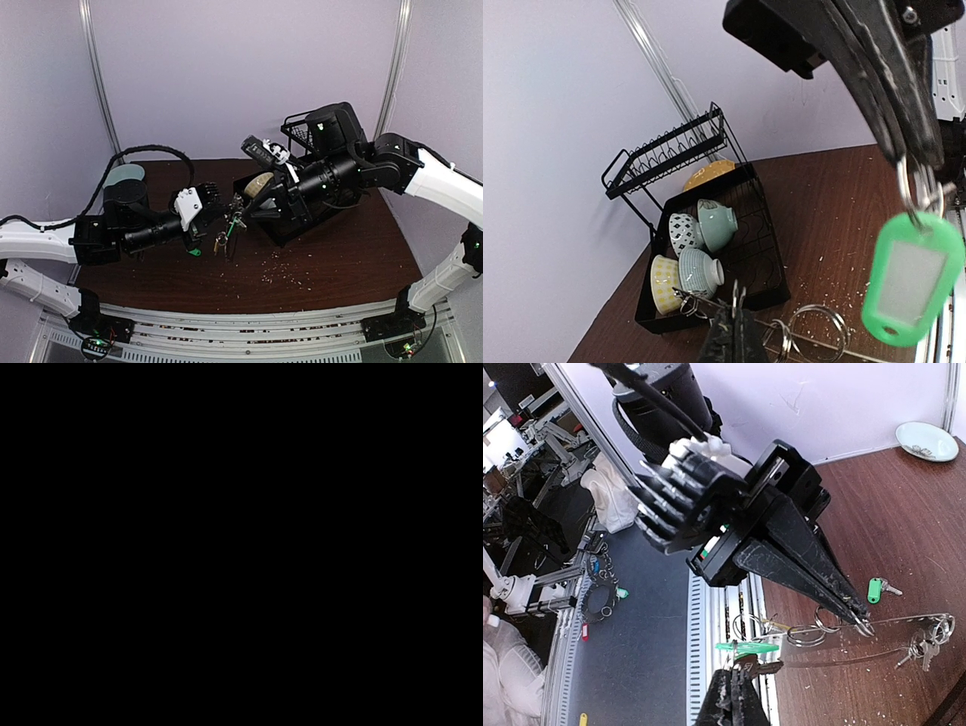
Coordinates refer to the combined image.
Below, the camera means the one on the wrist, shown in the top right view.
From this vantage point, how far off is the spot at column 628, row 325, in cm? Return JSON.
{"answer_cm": 50.0}
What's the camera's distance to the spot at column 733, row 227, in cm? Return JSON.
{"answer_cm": 52.2}
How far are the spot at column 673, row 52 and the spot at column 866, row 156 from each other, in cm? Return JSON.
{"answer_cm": 67.6}
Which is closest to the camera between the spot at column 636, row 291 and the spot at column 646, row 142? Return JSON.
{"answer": "spot at column 636, row 291"}
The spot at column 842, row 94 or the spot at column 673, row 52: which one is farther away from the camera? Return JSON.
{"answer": "spot at column 673, row 52"}
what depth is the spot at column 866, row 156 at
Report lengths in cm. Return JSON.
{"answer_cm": 58.2}
